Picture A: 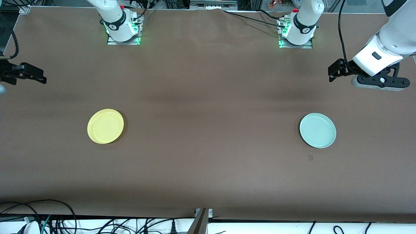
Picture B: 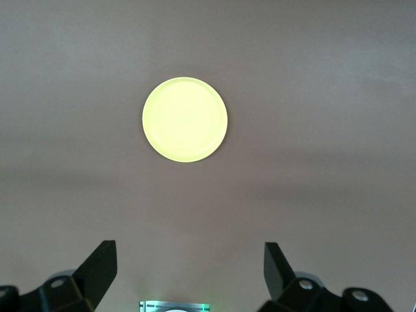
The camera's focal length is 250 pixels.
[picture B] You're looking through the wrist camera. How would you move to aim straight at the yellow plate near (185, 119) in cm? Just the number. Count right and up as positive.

-3.9, 9.7

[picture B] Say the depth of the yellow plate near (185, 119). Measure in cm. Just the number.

55.9

